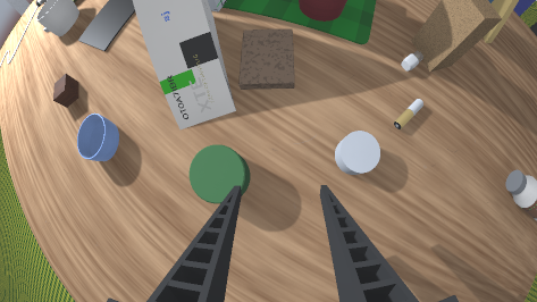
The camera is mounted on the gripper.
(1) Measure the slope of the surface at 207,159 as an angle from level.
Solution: 0°
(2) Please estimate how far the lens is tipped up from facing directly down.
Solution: 11°
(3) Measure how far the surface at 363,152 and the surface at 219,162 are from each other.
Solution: 11.9 cm
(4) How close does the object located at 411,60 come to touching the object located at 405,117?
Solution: 3.5 cm
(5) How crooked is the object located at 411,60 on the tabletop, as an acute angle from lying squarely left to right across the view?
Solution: 35°
